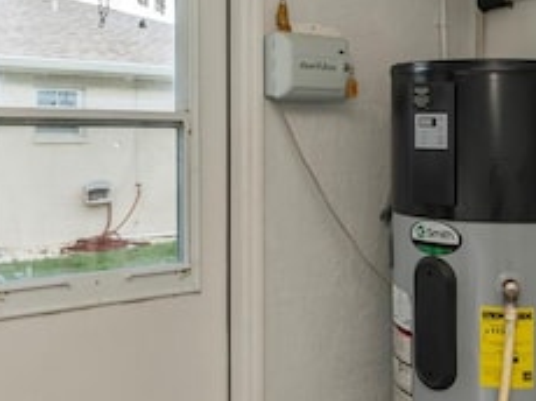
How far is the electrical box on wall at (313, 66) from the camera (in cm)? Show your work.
Opposite edges: (263, 66), (353, 66)
Real size: about 26.2 cm
Apparent size = 353 - 263 = 90 px
Focal length: about 770 px
Depth = focal length * real size / apparent size = 770 * 26.2 / 90 = 224.2 cm
